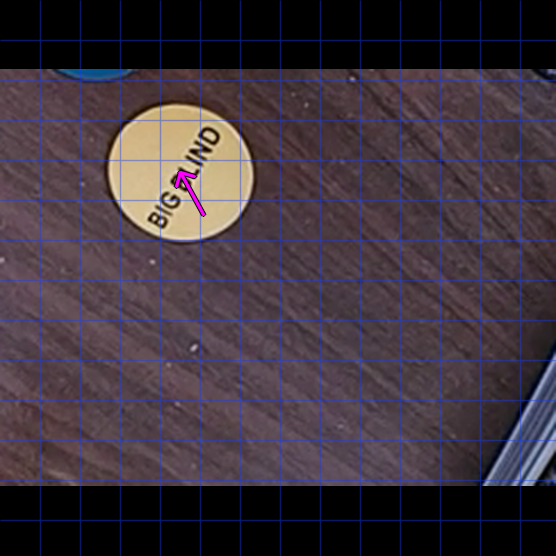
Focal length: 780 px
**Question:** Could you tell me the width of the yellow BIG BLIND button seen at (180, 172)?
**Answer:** 1.9 inches

